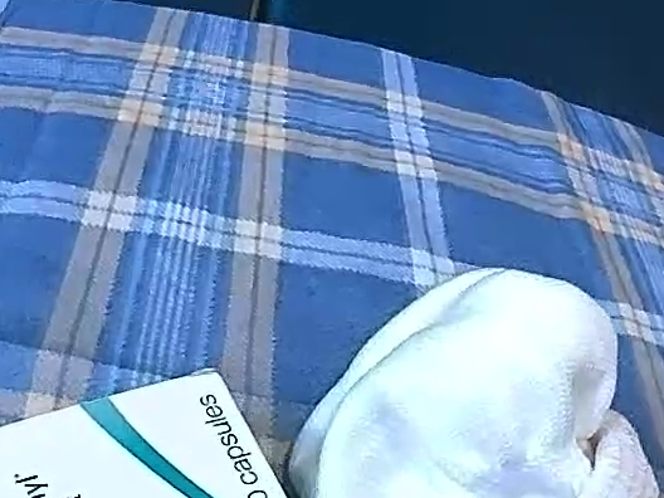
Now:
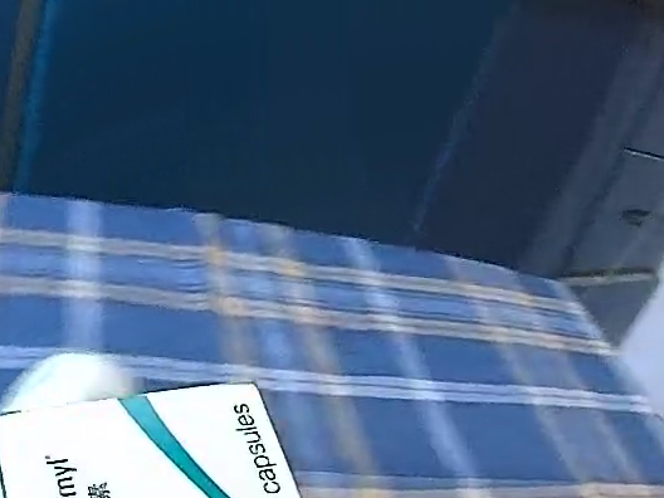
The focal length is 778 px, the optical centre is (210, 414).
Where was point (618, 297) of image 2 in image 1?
out of view
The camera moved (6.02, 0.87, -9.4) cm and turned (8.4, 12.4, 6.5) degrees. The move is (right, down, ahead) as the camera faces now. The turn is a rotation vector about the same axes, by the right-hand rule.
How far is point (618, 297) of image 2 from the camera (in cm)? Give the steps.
Same point in image 1: out of view, so can't triangulate
Depth by eye ~ 124.8 cm
